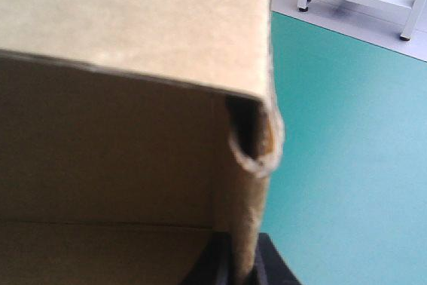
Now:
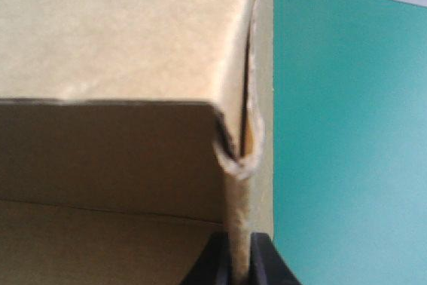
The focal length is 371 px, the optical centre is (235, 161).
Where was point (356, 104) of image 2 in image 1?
[324, 133]
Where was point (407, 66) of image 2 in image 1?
[370, 101]
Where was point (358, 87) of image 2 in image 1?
[325, 116]
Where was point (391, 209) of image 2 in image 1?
[360, 240]
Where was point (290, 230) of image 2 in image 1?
hidden
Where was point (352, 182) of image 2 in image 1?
[322, 210]
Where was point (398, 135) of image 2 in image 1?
[365, 166]
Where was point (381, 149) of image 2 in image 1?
[349, 179]
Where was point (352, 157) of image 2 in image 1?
[322, 185]
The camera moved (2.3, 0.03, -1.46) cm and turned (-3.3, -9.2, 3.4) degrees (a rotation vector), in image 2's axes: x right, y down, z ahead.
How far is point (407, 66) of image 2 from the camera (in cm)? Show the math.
In image 1: (370, 101)
Lens distortion: small
With the camera's turn undone = (370, 101) rotated by (3.3, 9.2, -3.4) degrees = (440, 63)
Parallax in x = 440 - 407 = 33 px
Pixels from centre = 440 - 235 = 205 px
Depth = (focal length × move right - pixels from centre × move ahead) / parallax = (371 × 2.3 - 205 × (-1.46)) / 33 = (853.3 - (-299.3)) / 33 = 1152.6 / 33 = 34.9 cm
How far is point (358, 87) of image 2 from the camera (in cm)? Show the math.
In image 1: (325, 116)
Lens distortion: small
With the camera's turn undone = (325, 116) rotated by (3.3, 9.2, -3.4) degrees = (389, 84)
Parallax in x = 389 - 358 = 31 px
Pixels from centre = 389 - 235 = 154 px
Depth = (focal length × move right - pixels from centre × move ahead) / parallax = (371 × 2.3 - 154 × (-1.46)) / 31 = (853.3 - (-224.84)) / 31 = 1078.14 / 31 = 34.8 cm
